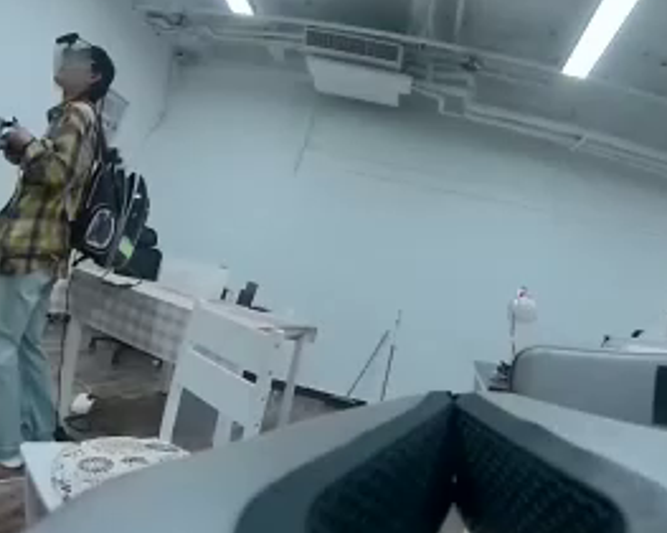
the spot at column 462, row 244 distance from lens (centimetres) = 344.6
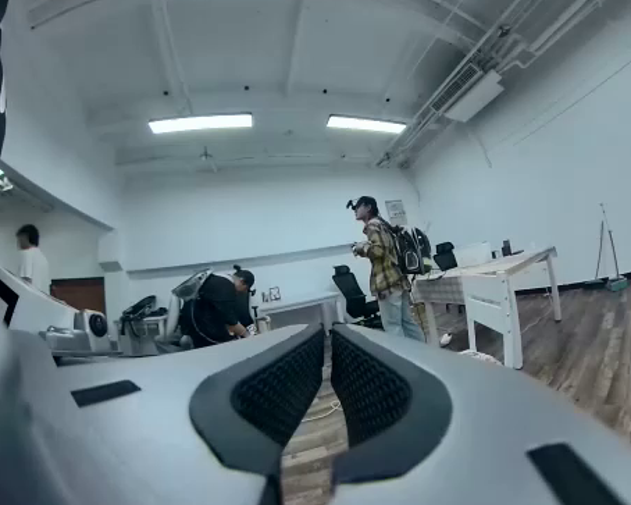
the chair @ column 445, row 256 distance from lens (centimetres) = 331.2
